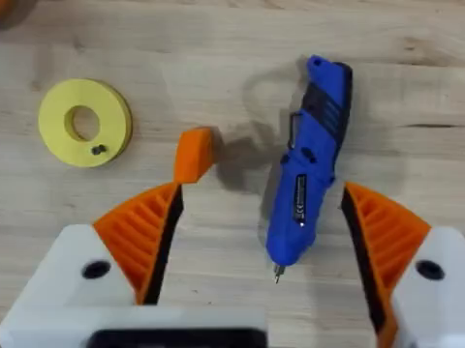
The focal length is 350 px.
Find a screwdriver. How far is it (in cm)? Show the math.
Location: (307, 171)
Edge pixels: (284, 266), (333, 62)
Size in the image = √((333 − 284)² + (266 − 62)²) = 210 px
Physical size ≈ 20.0 cm
Distance = focal length × physical size / size in the image = 350 × 20.0 / 210 = 33.3 cm
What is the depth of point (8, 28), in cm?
35.4
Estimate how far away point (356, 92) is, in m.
0.357
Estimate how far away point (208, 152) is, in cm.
34.5
